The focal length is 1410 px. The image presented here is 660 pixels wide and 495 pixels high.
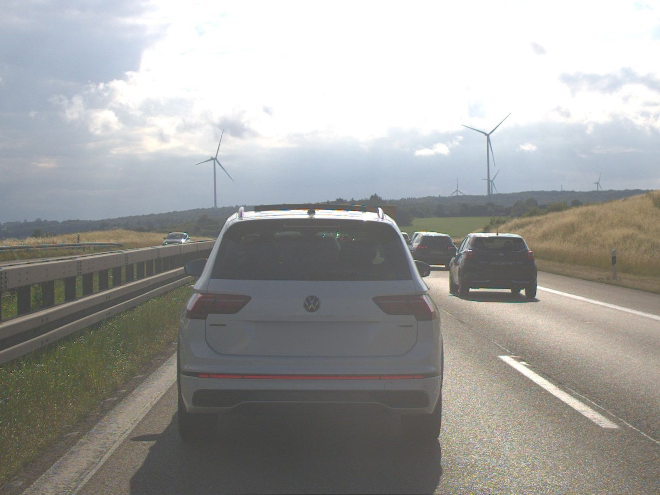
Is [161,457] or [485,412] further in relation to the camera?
[485,412]

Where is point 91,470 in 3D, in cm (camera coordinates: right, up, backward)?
(-151, -140, -895)

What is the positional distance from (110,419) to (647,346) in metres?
9.59

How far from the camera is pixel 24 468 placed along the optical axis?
8.94 m

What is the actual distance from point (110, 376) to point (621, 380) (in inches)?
202

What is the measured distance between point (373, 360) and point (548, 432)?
7.49 ft

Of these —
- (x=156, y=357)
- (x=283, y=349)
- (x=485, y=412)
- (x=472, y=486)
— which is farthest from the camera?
(x=156, y=357)

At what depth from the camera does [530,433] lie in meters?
10.6

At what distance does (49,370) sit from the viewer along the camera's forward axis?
1139 centimetres

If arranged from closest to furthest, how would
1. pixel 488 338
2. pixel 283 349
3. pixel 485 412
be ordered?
pixel 283 349 → pixel 485 412 → pixel 488 338

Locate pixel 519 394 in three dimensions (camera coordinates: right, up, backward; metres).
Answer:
(1.75, -1.34, -13.03)

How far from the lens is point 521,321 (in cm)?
2317

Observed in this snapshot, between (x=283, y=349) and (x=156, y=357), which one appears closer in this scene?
(x=283, y=349)

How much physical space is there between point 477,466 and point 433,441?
1.08ft

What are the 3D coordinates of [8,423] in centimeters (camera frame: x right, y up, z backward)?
(-211, -115, -929)

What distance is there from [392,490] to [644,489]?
4.89 ft

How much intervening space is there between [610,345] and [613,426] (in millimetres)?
7990

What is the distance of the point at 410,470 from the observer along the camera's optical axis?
8.92 meters

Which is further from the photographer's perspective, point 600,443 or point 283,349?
point 600,443

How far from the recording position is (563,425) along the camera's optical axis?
1109 centimetres

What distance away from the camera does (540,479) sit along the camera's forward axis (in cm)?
857

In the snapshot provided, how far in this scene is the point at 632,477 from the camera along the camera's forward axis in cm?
868

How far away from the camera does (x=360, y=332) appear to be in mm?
8922
